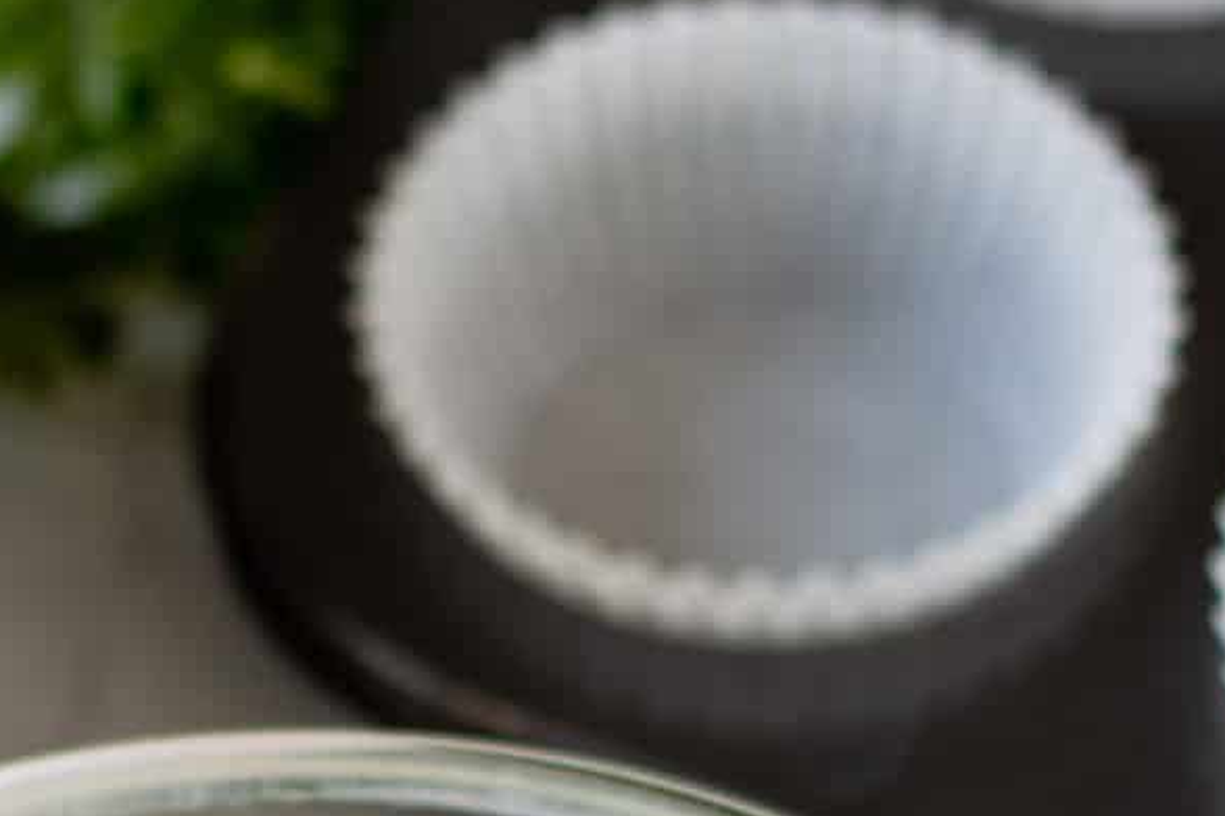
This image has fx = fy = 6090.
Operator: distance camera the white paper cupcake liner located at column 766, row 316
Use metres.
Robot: 0.61 metres
